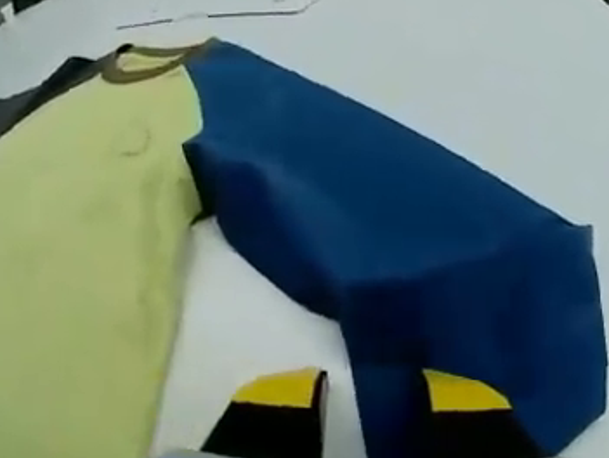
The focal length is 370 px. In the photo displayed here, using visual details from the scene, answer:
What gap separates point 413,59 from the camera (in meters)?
0.259

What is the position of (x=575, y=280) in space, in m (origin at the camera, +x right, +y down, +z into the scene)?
(0.105, 0.023, 0.114)

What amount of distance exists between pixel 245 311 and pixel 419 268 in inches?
2.85

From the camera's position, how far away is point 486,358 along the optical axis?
11.1 centimetres

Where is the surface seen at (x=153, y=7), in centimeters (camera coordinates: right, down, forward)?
(-24.9, -33.0, 45.7)

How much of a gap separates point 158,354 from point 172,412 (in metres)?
0.024

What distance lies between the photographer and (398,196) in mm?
165

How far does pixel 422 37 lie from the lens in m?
0.284

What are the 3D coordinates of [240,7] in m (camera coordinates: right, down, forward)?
(-0.088, -0.265, 0.384)

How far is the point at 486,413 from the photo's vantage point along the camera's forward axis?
78 mm

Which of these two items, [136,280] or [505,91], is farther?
[505,91]

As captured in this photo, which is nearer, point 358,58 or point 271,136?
point 271,136

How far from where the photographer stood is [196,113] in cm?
23.4

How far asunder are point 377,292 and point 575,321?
0.259 ft

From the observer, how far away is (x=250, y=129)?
21.2 centimetres

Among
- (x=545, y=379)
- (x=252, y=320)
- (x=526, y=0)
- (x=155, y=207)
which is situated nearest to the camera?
(x=545, y=379)

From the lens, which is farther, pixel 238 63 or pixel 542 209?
pixel 238 63

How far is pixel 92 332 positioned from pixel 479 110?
0.257 m

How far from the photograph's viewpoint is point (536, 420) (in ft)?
0.315

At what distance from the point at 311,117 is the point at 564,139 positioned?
0.543 feet

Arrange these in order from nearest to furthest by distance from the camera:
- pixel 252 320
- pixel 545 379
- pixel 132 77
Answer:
pixel 545 379, pixel 252 320, pixel 132 77

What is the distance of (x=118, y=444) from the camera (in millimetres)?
113

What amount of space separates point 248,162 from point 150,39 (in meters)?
0.322
